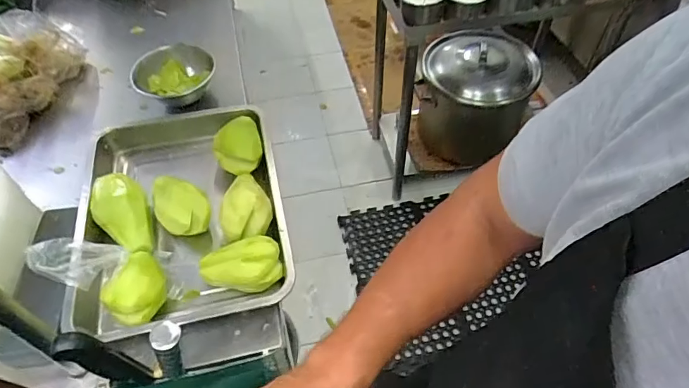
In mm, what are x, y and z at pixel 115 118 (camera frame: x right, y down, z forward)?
(-468, -154, 958)

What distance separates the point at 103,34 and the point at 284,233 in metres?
0.977

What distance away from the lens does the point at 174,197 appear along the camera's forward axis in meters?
0.664

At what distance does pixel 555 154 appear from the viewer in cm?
32.6

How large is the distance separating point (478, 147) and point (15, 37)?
1.411m

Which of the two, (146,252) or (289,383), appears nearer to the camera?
(289,383)

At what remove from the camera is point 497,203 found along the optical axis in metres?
0.430

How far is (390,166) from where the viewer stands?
197.4 cm

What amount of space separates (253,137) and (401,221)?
104.8 centimetres

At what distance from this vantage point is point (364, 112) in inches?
78.79

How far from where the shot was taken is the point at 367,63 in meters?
2.267

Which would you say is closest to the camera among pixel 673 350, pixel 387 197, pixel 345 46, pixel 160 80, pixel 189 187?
pixel 673 350

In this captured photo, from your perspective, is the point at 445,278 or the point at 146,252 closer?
the point at 445,278

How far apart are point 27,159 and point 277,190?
502 mm

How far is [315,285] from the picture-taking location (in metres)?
1.602

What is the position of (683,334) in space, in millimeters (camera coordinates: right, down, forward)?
(148, 61, 203)

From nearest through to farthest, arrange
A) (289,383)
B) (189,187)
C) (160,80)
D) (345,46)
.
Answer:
1. (289,383)
2. (189,187)
3. (160,80)
4. (345,46)

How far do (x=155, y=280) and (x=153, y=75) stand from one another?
47.7cm

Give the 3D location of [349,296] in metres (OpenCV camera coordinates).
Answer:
(0.016, 0.356, 1.625)

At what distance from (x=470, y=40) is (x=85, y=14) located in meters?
1.185

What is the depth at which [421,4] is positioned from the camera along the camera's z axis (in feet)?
3.784

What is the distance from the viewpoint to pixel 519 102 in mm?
1567

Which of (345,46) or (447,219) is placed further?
(345,46)
